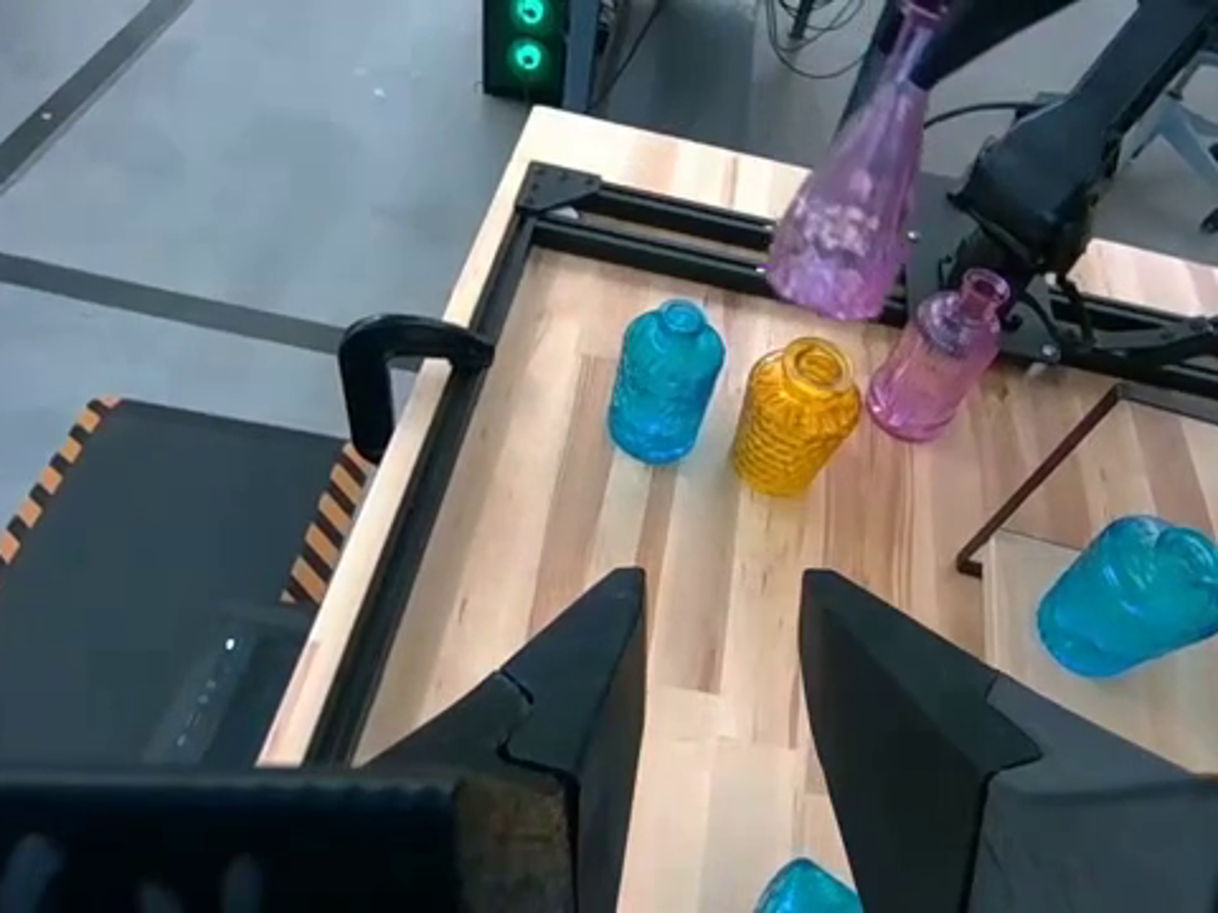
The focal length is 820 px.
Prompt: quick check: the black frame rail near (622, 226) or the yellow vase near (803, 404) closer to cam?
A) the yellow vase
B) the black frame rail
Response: A) the yellow vase

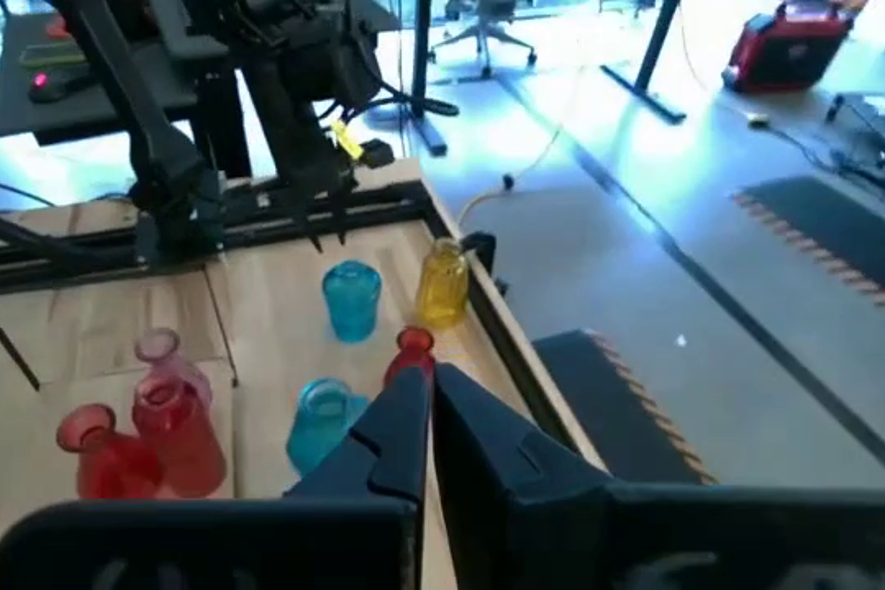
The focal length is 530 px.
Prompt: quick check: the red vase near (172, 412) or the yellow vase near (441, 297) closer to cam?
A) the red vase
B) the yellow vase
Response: A) the red vase

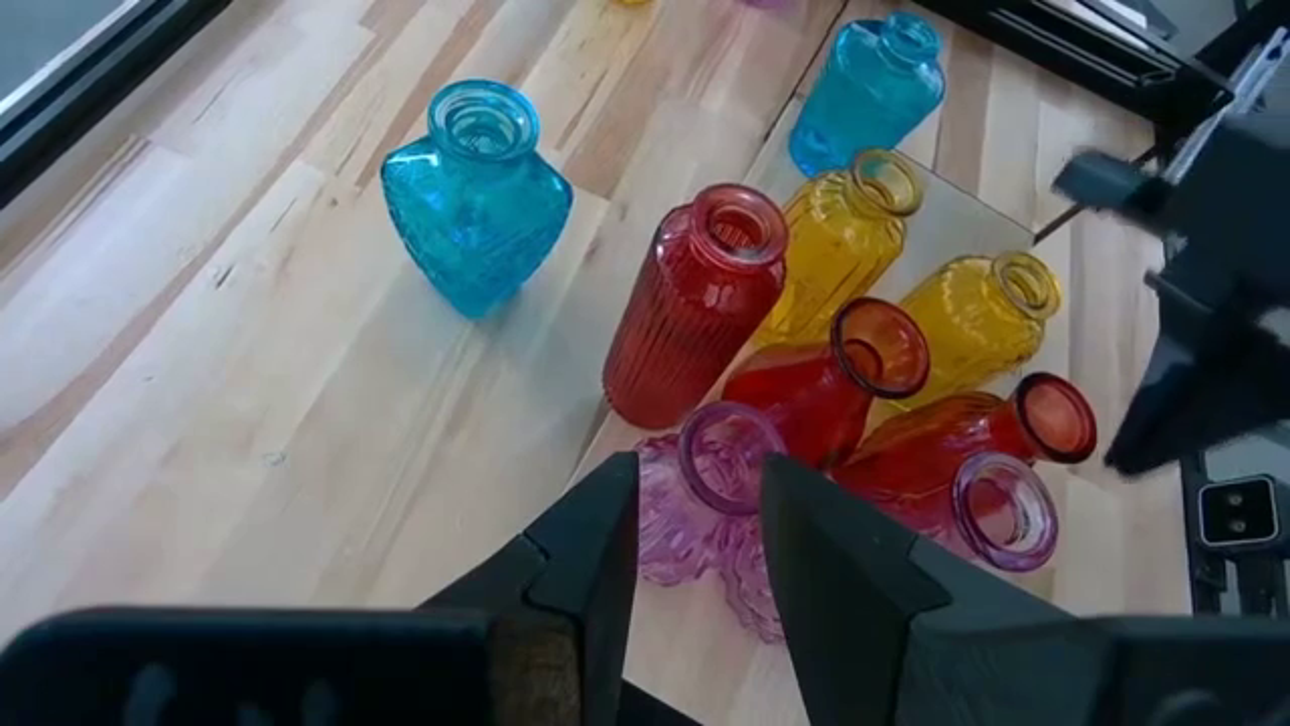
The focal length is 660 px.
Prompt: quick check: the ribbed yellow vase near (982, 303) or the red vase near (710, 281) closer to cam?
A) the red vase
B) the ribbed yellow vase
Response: A) the red vase

